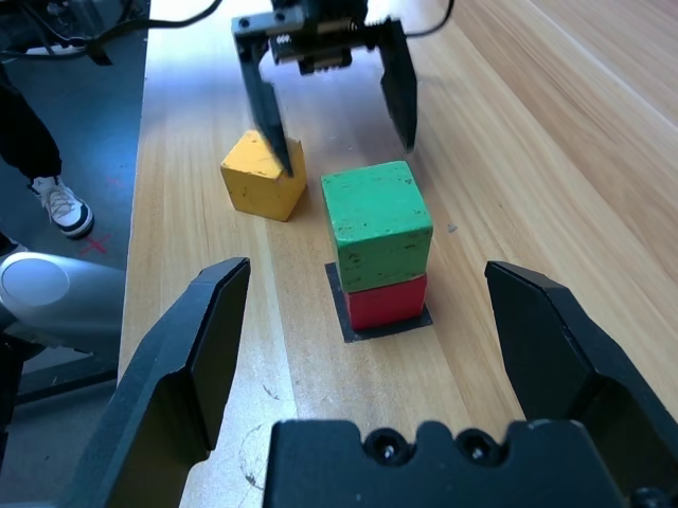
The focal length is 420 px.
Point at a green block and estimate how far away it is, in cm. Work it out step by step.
Position in the image: (377, 212)
Edges: (369, 167), (392, 284)
Apparent size = √((392 - 369)² + (284 - 167)²) = 119 px
Actual size ≈ 5.3 cm
Distance from the camera = focal length × actual size / apparent size = 420 × 5.3 / 119 = 18.7 cm
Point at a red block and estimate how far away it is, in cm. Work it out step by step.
Position in the image: (382, 306)
Edges: (349, 313), (424, 295)
Apparent size = √((424 - 349)² + (313 - 295)²) = 77 px
Actual size ≈ 3.9 cm
Distance from the camera = focal length × actual size / apparent size = 420 × 3.9 / 77 = 21.3 cm
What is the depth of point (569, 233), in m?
0.254
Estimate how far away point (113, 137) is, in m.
1.568
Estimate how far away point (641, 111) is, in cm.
31.3
